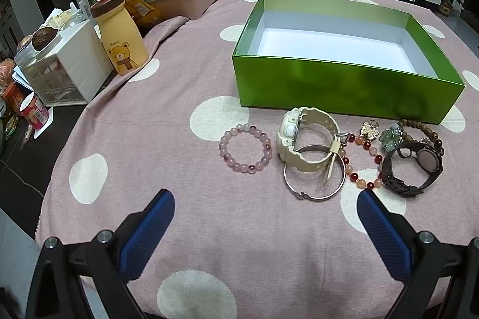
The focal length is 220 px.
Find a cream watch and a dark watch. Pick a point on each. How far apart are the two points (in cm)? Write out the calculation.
Cream watch: pixel (295, 157), depth ≈ 18.9 cm
Dark watch: pixel (427, 157), depth ≈ 19.0 cm
Difference in the image plane ≈ 14.9 cm
Depth difference = 19.0 - 18.9 = 0.1 cm
Straight-line distance = √(difference in the image plane² + depth difference²) = √(14.9² + 0.1²) = 14.9 cm
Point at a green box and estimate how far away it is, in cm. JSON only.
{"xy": [333, 55], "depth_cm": 32.5}
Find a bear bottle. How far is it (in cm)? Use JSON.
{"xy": [121, 39], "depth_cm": 28.4}
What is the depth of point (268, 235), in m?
0.17
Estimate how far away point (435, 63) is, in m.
0.24
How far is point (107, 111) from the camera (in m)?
0.27
